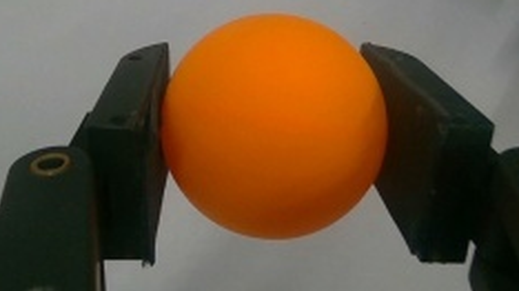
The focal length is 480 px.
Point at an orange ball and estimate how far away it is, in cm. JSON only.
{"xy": [276, 129], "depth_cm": 7.8}
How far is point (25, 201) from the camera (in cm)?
6.4
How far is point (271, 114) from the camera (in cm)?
7.8
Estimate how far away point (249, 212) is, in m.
0.082
